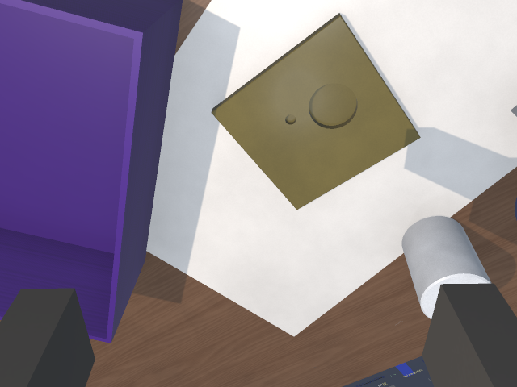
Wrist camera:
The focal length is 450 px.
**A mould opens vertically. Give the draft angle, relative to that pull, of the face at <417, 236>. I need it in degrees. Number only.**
0

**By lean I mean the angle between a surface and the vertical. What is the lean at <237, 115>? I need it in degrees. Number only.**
90

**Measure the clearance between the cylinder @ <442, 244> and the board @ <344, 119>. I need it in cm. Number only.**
6.8

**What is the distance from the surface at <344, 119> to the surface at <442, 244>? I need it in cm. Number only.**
11.5

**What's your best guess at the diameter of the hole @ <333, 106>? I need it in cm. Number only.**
3.2

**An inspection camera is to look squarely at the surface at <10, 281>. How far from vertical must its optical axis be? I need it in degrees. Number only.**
90

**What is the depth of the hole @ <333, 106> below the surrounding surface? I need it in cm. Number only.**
0.5

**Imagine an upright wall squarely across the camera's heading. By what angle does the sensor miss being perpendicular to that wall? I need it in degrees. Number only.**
33

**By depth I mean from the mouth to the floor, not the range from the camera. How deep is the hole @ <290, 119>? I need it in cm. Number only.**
0.4

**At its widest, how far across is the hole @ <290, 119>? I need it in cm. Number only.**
0.7

